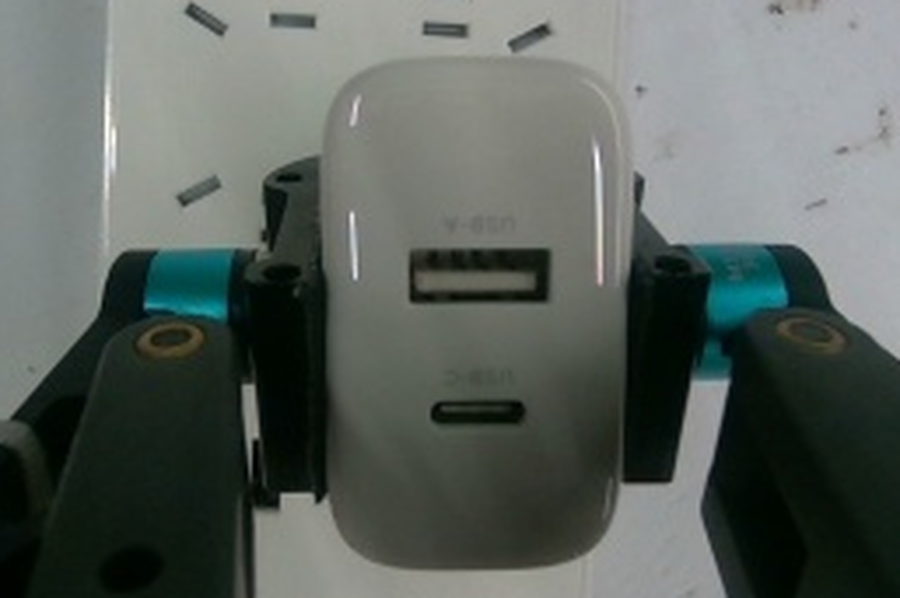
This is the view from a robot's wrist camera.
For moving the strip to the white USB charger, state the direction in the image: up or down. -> down
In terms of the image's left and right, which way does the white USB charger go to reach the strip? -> left
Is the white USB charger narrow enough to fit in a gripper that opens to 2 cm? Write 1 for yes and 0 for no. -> 0
